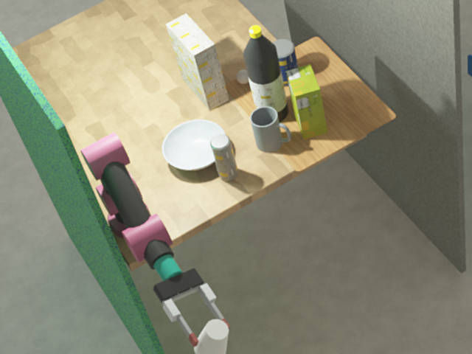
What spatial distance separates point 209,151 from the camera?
2.95 meters

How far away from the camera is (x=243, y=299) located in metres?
3.75

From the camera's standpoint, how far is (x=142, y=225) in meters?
2.55

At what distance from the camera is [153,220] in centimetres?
255.2

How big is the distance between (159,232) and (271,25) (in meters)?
2.23

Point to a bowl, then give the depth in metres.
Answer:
(191, 144), 2.979 metres

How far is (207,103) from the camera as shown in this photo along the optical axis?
3.03 meters

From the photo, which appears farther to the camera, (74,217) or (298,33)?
(298,33)

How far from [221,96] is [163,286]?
741 mm

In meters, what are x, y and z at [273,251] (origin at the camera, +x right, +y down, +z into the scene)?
(0.132, 0.264, 3.855)

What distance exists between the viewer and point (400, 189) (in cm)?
377.1

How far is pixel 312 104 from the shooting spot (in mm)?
2830

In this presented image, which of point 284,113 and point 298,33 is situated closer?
point 284,113

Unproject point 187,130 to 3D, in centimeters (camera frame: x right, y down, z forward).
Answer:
(-13.2, -12.6, 298.4)

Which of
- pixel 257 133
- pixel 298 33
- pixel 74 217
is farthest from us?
pixel 298 33

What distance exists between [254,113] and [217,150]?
17.4cm

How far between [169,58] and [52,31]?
425 millimetres

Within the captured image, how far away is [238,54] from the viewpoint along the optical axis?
317.8 cm

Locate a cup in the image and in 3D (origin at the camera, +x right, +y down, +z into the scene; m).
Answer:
(213, 338), at (-0.049, 0.355, 2.392)
